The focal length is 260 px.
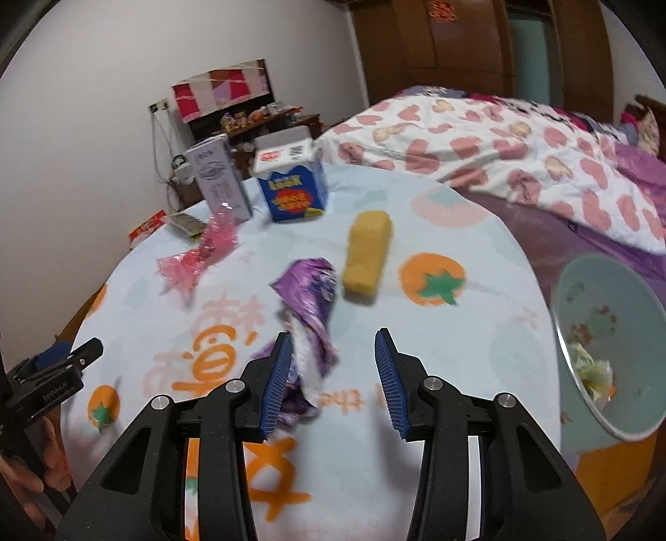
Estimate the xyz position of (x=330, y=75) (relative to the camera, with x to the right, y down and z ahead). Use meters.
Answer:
(0.018, -2.623, 2.688)

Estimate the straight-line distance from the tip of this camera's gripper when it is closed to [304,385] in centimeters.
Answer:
3.8

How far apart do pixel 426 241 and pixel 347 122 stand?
0.882m

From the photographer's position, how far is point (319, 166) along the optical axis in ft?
1.037

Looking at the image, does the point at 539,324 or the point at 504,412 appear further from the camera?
the point at 539,324

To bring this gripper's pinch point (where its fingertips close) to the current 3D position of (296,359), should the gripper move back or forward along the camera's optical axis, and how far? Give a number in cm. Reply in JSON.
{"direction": "forward", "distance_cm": 2.3}

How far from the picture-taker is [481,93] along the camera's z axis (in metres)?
2.002

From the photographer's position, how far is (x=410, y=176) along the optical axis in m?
0.331

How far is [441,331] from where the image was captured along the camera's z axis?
16.4 centimetres

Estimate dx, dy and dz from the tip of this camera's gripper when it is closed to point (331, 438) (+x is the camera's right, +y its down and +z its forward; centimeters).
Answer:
(0.0, 6.2, 0.2)

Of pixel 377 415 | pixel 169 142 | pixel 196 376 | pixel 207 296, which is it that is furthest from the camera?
pixel 169 142

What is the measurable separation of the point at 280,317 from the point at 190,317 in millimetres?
103

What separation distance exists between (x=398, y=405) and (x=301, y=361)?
0.288 feet

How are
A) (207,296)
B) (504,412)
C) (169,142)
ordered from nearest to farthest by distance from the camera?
(504,412) < (207,296) < (169,142)

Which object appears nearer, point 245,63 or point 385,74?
point 245,63

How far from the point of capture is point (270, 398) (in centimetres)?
7.8

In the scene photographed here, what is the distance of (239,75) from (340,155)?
1749mm

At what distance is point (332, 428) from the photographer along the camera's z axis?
0.136 meters

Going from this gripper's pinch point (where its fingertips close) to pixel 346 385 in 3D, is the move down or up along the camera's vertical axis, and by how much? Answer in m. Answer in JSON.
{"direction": "down", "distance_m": 0.036}

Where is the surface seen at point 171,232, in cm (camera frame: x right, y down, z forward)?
(-26.9, -6.9, 37.6)

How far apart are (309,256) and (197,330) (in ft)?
0.441

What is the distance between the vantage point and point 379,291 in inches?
8.10

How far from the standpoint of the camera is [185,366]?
7.52 inches

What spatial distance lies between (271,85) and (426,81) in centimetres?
189.4

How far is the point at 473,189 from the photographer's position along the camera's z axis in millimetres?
583

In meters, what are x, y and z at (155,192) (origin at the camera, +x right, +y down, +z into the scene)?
(-1.366, -0.634, 1.614)

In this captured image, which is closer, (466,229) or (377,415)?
(377,415)
